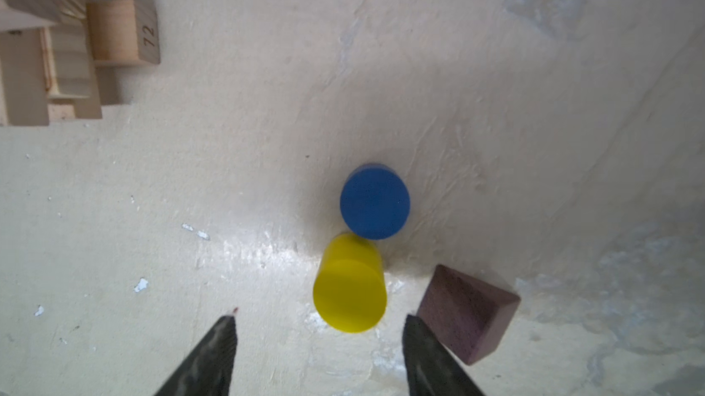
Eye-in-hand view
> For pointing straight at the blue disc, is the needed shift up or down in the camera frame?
Up
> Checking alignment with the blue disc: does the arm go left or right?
Right
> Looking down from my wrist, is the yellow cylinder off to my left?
No
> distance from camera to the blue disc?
Roughly 4.8 inches
